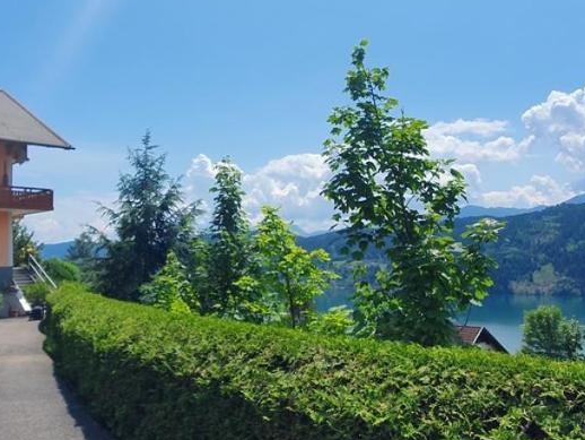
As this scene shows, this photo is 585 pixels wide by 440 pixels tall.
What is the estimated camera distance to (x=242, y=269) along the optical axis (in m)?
11.7

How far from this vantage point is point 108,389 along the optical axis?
7719 millimetres

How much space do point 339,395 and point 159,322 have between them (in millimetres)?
3781

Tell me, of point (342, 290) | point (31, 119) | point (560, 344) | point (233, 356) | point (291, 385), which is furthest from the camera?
point (560, 344)

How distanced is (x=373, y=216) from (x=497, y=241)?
1.28 metres

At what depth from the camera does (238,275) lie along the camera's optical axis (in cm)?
1167

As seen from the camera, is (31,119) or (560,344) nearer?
(31,119)

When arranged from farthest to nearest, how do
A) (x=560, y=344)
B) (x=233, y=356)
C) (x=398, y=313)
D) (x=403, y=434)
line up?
(x=560, y=344)
(x=398, y=313)
(x=233, y=356)
(x=403, y=434)

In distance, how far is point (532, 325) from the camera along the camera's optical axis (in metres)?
53.8

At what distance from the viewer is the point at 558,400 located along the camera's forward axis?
3.55 metres

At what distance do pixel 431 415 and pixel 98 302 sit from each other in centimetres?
965

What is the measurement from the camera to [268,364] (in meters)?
5.24

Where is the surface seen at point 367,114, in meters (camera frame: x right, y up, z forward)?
(0.83, 1.24, 7.48)

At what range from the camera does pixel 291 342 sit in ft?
17.5

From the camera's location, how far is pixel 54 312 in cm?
1378

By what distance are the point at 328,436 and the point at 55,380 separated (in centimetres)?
803

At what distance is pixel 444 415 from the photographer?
379cm

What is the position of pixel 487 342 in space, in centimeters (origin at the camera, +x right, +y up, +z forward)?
(1248, -789, 4484)

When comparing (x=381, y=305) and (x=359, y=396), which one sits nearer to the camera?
(x=359, y=396)

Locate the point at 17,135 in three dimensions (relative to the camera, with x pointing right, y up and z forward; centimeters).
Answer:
(-1289, 395, 2787)

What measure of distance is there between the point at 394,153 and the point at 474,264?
1.45 meters

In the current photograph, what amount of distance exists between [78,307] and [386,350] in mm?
8758

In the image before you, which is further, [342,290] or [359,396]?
[342,290]
